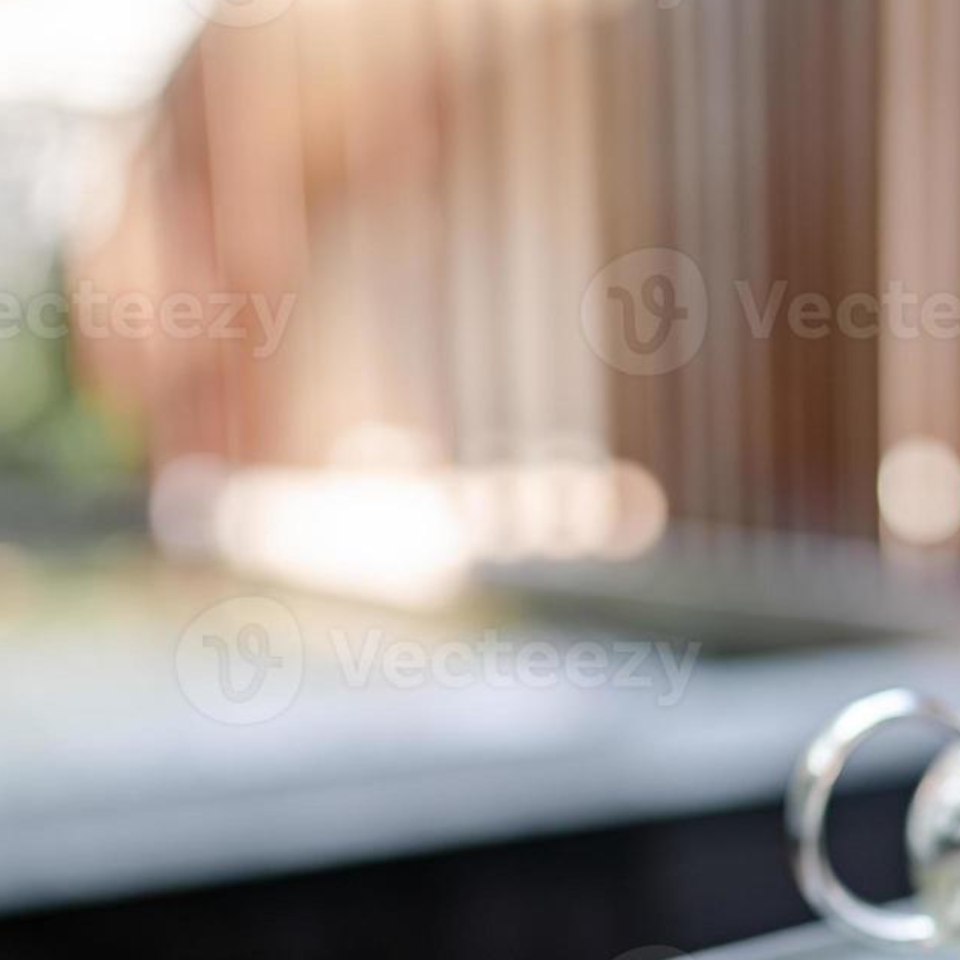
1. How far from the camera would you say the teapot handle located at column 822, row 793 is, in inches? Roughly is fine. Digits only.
22
